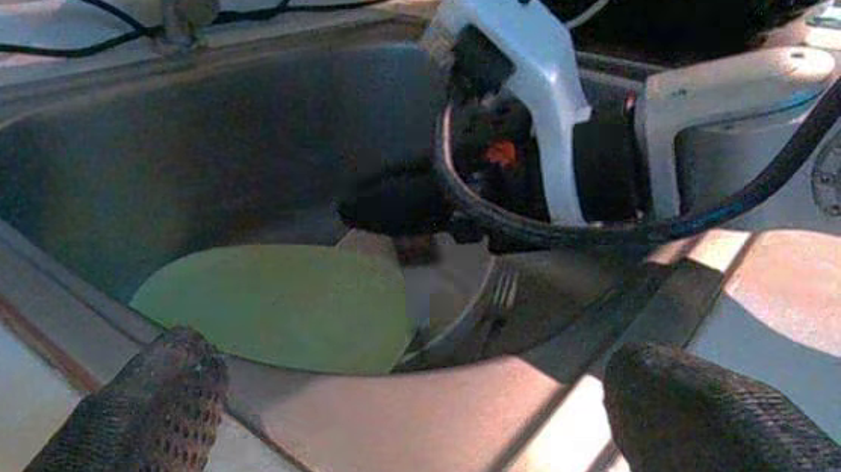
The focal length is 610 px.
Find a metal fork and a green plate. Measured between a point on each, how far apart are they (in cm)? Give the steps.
Metal fork: at (505, 280), depth ≈ 42.9 cm
Green plate: at (291, 306), depth ≈ 44.6 cm
Difference in the image plane ≈ 15.3 cm
Depth difference = 44.6 − 42.9 = 1.7 cm
Straight-line distance = √(difference in the image plane² + depth difference²) = √(15.3² + 1.7²) = 15.4 cm
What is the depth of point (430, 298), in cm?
45.1
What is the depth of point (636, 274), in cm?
23.5
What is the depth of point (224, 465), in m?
0.16
